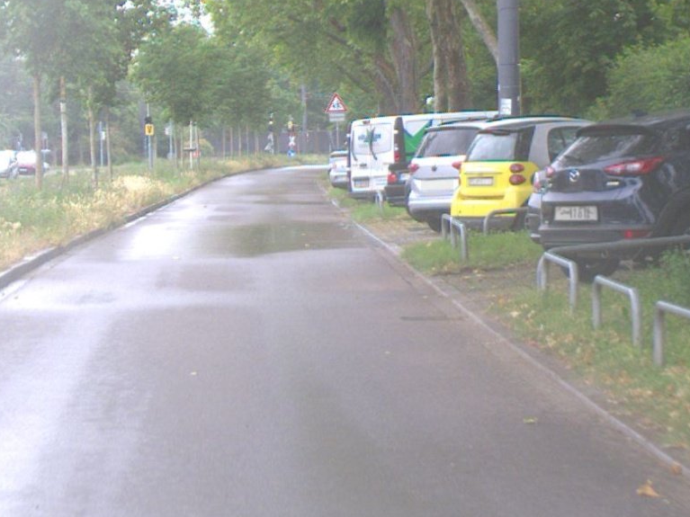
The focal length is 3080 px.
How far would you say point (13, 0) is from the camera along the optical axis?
50014mm

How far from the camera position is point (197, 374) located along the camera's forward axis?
1844cm

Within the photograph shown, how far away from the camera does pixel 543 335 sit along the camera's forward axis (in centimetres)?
2126

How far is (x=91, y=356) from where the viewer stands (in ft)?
65.6

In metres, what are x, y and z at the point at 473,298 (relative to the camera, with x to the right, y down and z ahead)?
(1.09, 0.34, 26.20)

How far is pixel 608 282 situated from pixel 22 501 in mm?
13654

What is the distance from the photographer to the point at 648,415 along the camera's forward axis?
51.1 feet

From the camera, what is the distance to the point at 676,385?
657 inches

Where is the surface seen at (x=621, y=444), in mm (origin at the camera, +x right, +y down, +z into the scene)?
(1286, 860, 14433)

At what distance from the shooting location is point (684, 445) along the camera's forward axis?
14.2 m

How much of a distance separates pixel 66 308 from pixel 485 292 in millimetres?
3922

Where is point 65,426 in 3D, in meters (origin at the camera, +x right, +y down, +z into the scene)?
(-1.38, 0.83, 15.20)

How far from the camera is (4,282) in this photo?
91.6ft

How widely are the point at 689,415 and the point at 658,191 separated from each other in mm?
11746

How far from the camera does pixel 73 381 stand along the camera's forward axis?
58.1 ft
